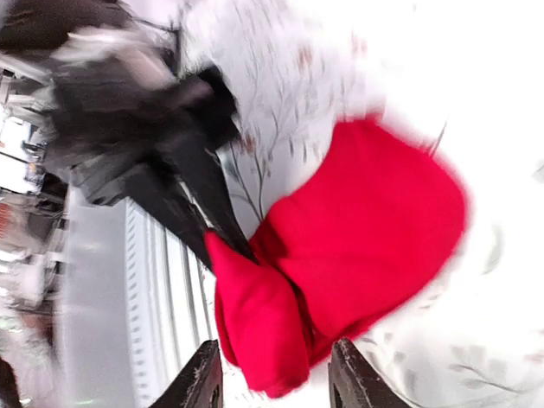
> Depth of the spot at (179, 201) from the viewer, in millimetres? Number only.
138
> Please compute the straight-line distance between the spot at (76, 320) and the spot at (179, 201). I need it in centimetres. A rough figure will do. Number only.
42
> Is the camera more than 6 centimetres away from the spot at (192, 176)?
yes
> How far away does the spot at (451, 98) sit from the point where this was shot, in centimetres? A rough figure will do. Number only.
13
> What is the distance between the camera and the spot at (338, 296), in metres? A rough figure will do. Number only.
0.13
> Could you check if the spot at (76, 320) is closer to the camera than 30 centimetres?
no
